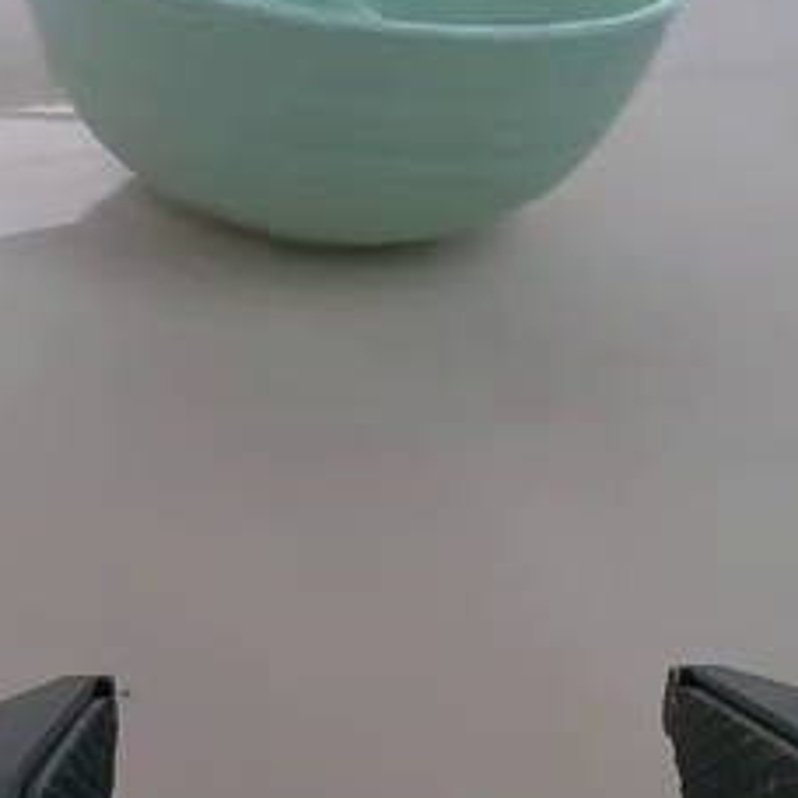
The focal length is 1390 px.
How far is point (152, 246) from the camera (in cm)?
27.9
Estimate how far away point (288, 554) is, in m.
0.205
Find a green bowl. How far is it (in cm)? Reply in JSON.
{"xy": [453, 33], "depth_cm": 22.4}
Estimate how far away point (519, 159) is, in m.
0.253
